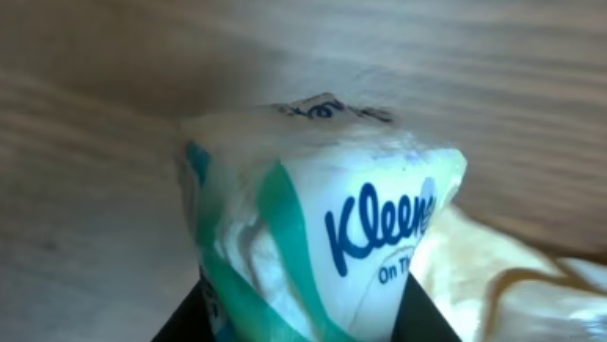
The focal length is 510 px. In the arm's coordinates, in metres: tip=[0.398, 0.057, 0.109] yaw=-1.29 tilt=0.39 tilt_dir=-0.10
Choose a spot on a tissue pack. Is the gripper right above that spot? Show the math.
Tissue pack: pixel (323, 229)
Where the gripper would land: (302, 277)
Gap right in the picture ≈ -0.002 m
Gap up in the picture ≈ 0.019 m
Picture right, in the arm's axes = (cos(yaw), sin(yaw)) = (cos(-1.29), sin(-1.29)) = (0.277, -0.961)
Picture up, in the arm's axes = (-sin(yaw), cos(yaw)) = (0.961, 0.277)
Move = gap right × picture right + gap up × picture up = -0.002 × (0.277, -0.961) + 0.019 × (0.961, 0.277) = (0.018, 0.007) m
New position = tip + move = (0.398, 0.057) + (0.018, 0.007) = (0.416, 0.064) m
Length of the move = √(0.018² + 0.007²) = 0.019 m
Lined up (within 0.02 m)? 0.019 < 0.02, so yes
